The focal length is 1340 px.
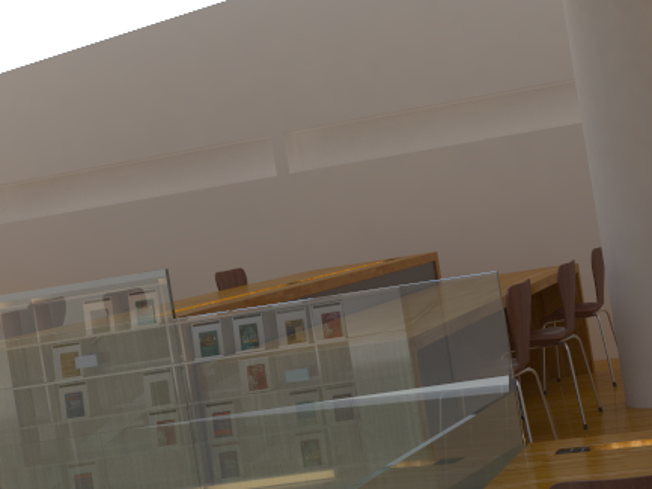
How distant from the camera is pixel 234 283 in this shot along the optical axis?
24.7ft

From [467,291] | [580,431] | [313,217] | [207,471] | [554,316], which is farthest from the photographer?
[313,217]

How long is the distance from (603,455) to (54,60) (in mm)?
5967

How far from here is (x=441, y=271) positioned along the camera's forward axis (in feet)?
26.2

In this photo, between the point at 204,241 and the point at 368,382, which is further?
the point at 204,241

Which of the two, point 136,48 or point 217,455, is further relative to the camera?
point 136,48

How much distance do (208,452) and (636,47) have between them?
263 centimetres

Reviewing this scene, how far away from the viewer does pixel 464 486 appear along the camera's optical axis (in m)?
3.61

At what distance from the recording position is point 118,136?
870 cm

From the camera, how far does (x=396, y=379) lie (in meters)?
4.24

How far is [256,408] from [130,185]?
15.7ft

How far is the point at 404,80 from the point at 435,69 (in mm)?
205

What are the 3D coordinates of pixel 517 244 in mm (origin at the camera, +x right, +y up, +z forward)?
(1129, 0, 7825)

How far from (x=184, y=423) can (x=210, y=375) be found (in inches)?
7.3

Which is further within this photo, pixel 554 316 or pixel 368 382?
pixel 554 316

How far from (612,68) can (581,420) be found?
5.03ft

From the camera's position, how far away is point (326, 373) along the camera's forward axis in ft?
14.1

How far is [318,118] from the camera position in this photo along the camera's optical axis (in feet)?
26.9

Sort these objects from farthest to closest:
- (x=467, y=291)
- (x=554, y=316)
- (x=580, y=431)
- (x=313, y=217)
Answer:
(x=313, y=217) → (x=554, y=316) → (x=580, y=431) → (x=467, y=291)

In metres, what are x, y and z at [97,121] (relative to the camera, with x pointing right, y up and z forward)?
(-1.47, 0.80, 8.75)

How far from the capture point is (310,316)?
4.31 m

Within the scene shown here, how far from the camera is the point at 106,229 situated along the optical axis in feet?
28.8

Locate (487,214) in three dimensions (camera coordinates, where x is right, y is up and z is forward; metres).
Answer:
(0.96, 0.18, 7.88)
